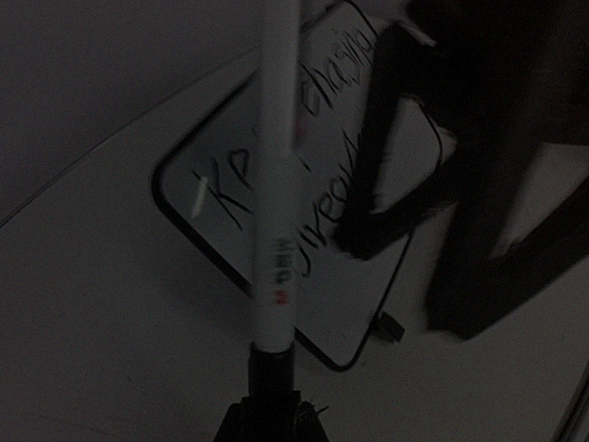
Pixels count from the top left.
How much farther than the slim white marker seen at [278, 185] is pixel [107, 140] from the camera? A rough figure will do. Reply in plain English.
Relative to the camera, pixel [107, 140] is deeper than the slim white marker seen at [278, 185] by 53cm.
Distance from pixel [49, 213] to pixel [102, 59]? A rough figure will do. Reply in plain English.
The vector from pixel [102, 59] to pixel [49, 213] has a length of 26cm.
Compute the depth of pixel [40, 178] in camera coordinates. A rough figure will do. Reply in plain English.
The distance from the camera to pixel [40, 178] is 55cm.
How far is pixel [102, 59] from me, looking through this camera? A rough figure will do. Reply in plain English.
The estimated depth of pixel [102, 59] from the camera is 53cm.
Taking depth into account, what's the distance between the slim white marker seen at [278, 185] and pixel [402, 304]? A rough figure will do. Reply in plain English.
A straight line from the slim white marker seen at [278, 185] to pixel [402, 304] would be 30cm long.
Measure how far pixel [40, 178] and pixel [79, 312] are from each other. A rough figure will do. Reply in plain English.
Pixel [40, 178] and pixel [79, 312] are 31cm apart.
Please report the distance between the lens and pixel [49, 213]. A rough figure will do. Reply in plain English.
The camera sees pixel [49, 213] at a depth of 49cm.
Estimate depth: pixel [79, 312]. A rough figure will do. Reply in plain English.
The distance between the lens and pixel [79, 312] is 38cm.
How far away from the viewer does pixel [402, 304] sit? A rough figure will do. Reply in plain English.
Relative to the camera, pixel [402, 304] sits at a depth of 35cm.
